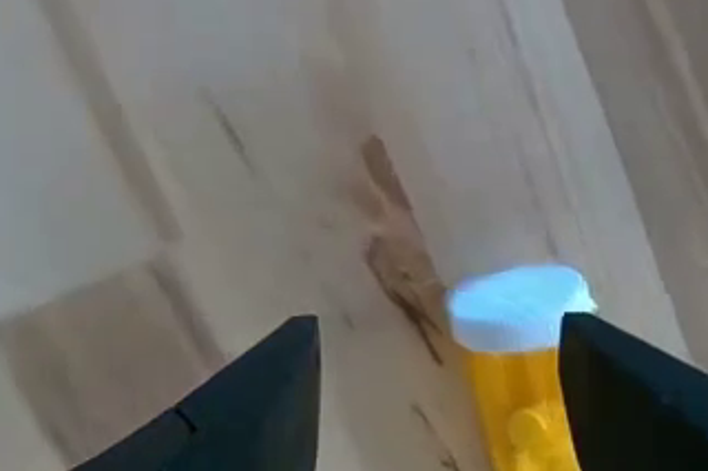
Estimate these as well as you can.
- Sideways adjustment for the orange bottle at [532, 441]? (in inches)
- 0.8 inches to the right to line up with the orange bottle at [532, 441].
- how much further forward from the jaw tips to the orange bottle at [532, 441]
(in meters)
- The orange bottle at [532, 441] is 0.024 meters ahead.
